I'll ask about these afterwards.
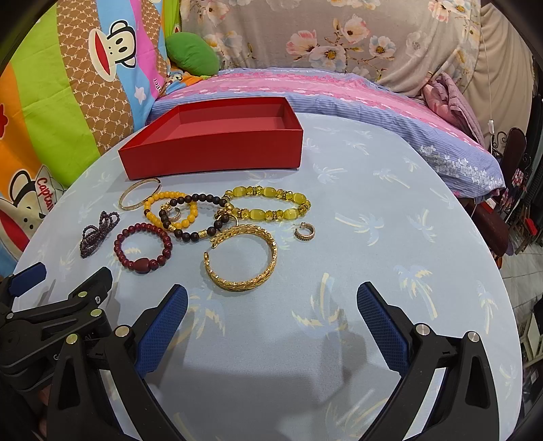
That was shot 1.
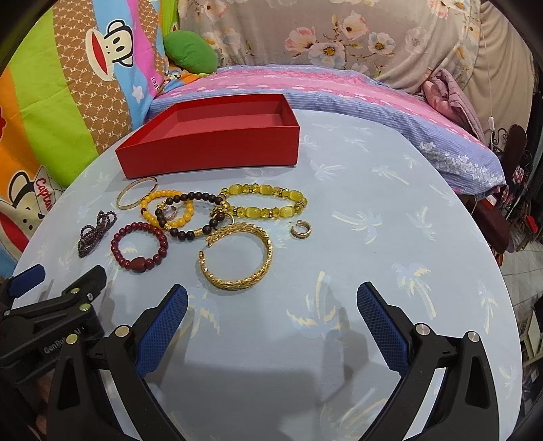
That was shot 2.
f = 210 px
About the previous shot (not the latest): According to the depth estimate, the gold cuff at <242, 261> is 16.1 centimeters from the camera.
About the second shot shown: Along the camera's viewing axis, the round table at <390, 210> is 19.7 centimeters out.
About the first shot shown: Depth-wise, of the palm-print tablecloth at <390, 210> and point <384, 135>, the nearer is the palm-print tablecloth at <390, 210>.
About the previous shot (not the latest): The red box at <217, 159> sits 23.5 centimeters from the camera.
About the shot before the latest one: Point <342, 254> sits 16.5 centimeters from the camera.
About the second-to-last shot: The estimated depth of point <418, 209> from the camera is 20.7 centimeters.
